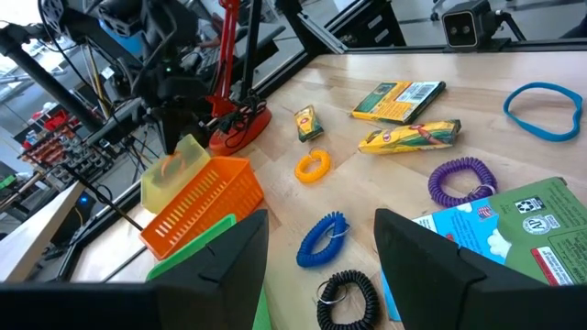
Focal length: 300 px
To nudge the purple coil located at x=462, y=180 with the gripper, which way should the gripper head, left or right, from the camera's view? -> Right
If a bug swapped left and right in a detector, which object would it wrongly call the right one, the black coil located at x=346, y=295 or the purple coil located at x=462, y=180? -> The black coil
